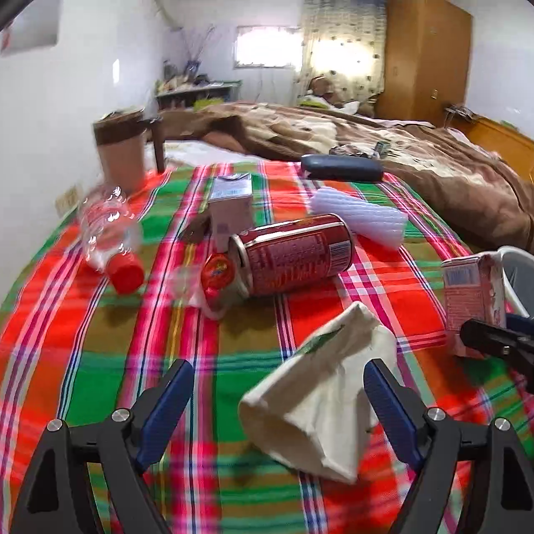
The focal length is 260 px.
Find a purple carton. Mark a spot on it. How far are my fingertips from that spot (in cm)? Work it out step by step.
Where the fingertips would meet: pixel (279, 359), depth ≈ 13.1 cm
Purple carton: pixel (230, 209), depth ≈ 19.8 cm
Ahead = object depth − fingertip depth = 19.8 − 13.1 = 6.7 cm
Right of the fingertips ≈ -4.0 cm
Down from the fingertips ≈ -10.2 cm
Straight-line distance = √(ahead² + right² + down²) = √(6.7² + (-4.0)² + (-10.2)²) = 12.8 cm
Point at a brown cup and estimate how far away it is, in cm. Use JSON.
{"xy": [121, 150], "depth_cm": 27.7}
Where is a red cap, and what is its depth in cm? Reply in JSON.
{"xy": [125, 273], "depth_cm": 16.9}
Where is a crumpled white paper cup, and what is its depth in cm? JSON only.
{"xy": [317, 396], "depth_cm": 11.3}
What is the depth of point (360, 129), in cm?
117.5
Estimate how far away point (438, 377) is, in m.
0.15
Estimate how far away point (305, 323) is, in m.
0.18
